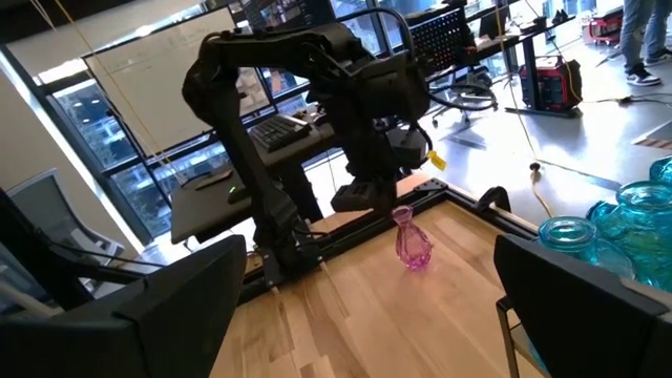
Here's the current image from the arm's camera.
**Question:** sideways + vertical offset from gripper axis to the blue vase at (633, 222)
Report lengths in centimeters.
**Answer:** 17.3 centimeters right, 3.9 centimeters down

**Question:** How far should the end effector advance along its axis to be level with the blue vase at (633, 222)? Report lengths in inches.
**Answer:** Around 3.8 inches

